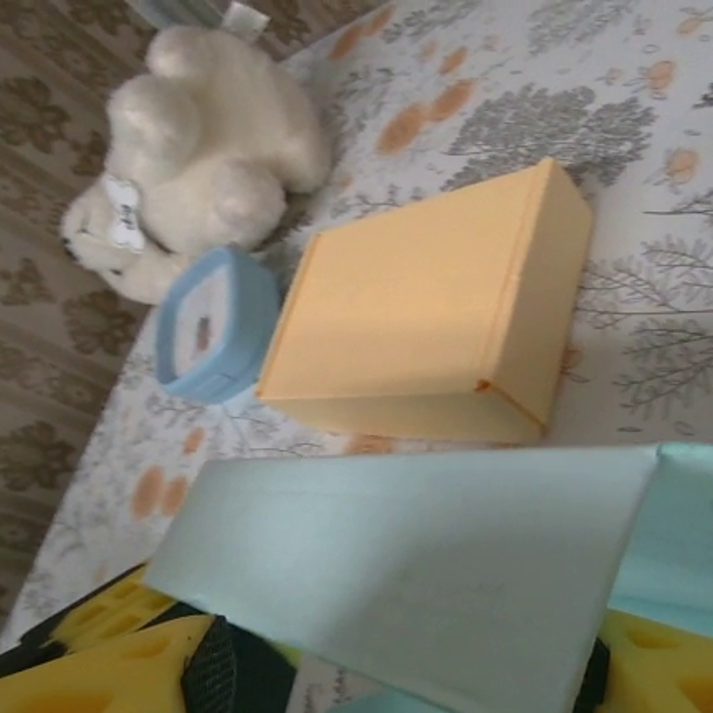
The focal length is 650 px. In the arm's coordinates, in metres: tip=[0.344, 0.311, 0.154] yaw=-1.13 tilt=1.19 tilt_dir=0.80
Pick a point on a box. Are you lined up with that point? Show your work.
Box: at (424, 323)
Where the gripper would land if it went straight down: (403, 645)
Offset right in the image ~ -0.055 m (measured parallel to the ground, though from here the point appears right of the landing spot)
Offset up in the image ~ 0.152 m
Image right, in the arm's axes = (cos(yaw), sin(yaw)) = (cos(-1.13), sin(-1.13)) = (0.427, -0.904)
Image up, in the arm's axes = (-sin(yaw), cos(yaw)) = (0.904, 0.427)
Move = offset right * image right + offset up * image up = -0.055 * (0.427, -0.904) + 0.152 * (0.904, 0.427) = (0.114, 0.115) m
Target = tip + move = (0.344, 0.311) + (0.114, 0.115) = (0.458, 0.426) m
Length of the move = sqrt(0.114**2 + 0.115**2) = 0.162 m
Lined up (within 0.02 m)? 0.162 >= 0.02, so no
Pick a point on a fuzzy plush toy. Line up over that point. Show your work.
Fuzzy plush toy: at (214, 133)
Where the gripper would land if it went straight down: (403, 645)
Offset right in the image ~ -0.174 m
Offset up in the image ~ 0.354 m
Image right, in the arm's axes = (cos(yaw), sin(yaw)) = (cos(-1.13), sin(-1.13)) = (0.427, -0.904)
Image up, in the arm's axes = (-sin(yaw), cos(yaw)) = (0.904, 0.427)
Move = offset right * image right + offset up * image up = -0.174 * (0.427, -0.904) + 0.354 * (0.904, 0.427) = (0.246, 0.308) m
Target = tip + move = (0.344, 0.311) + (0.246, 0.308) = (0.590, 0.619) m
Length of the move = sqrt(0.246**2 + 0.308**2) = 0.394 m
Already lined up (within 0.02 m)? 0.394 >= 0.02, so no
